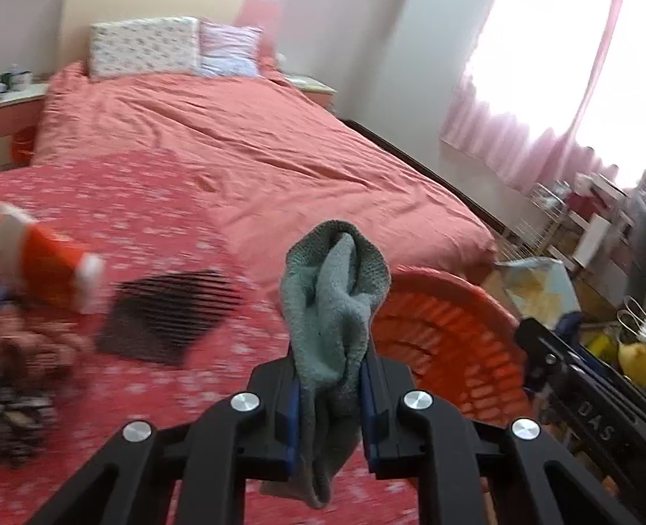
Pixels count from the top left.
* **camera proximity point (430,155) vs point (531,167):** point (531,167)
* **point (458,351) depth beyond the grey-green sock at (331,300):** 13.5 inches
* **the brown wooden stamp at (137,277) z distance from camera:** brown wooden stamp not found
